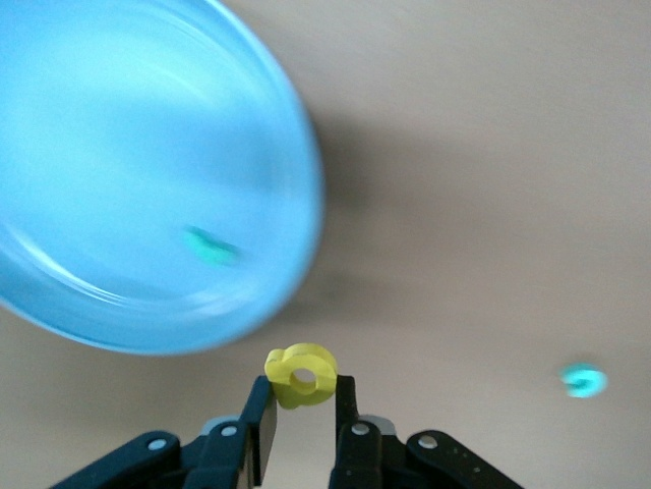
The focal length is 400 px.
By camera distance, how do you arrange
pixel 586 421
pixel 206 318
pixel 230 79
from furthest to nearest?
pixel 586 421, pixel 206 318, pixel 230 79

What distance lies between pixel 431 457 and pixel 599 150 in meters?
0.189

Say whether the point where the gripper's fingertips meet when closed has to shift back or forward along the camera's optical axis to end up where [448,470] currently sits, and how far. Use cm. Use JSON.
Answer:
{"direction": "back", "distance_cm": 6.8}

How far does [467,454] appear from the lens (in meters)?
0.103

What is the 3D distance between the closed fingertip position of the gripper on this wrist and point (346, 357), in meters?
0.105

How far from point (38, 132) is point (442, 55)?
20.5cm

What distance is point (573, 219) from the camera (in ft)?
0.734

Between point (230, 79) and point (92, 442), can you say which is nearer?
point (230, 79)

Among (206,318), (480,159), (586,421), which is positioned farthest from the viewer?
(586,421)

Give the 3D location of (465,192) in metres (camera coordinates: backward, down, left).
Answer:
(-0.217, -0.031, -0.075)

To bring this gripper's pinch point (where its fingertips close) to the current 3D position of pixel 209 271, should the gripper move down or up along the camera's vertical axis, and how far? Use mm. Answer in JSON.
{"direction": "up", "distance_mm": 49}

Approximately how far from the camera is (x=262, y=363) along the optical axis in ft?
0.882

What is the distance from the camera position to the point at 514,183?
21.5 cm

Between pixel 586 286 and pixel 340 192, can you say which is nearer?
pixel 340 192

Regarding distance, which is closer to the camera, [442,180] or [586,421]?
[442,180]

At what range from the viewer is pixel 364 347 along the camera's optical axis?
263 mm

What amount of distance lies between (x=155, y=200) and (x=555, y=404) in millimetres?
305

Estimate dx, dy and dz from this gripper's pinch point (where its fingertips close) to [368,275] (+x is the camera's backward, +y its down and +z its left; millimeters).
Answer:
(-75, -46, -35)

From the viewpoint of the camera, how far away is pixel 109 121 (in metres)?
0.197

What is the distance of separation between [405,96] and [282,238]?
0.316 feet

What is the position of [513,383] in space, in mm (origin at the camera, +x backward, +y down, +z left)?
(-278, 95, -131)

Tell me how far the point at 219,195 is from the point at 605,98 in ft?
0.667

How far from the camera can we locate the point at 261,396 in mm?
141

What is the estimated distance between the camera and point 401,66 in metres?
0.189

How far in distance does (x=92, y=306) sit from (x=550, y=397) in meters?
0.316

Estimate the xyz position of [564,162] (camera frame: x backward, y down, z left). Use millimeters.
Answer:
(-210, -46, -126)

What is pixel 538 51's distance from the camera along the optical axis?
186 mm
